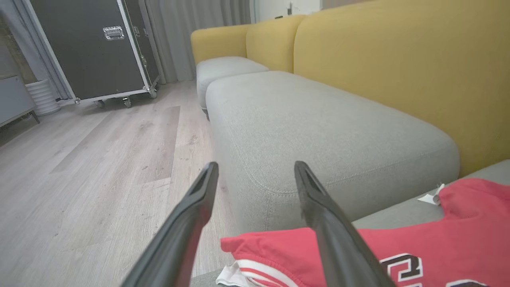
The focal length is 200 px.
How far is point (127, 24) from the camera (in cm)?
164.9
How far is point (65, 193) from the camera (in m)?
0.906
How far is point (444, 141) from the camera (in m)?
0.463
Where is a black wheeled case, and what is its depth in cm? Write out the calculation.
Location: (91, 48)
Edges: (54, 62), (136, 30)
Size in pixels = √((136 − 54)² + (62 − 30)²) = 88 px
Physical size ≈ 75.5 cm
Depth = focal length × physical size / size in pixels = 200 × 75.5 / 88 = 171.6 cm
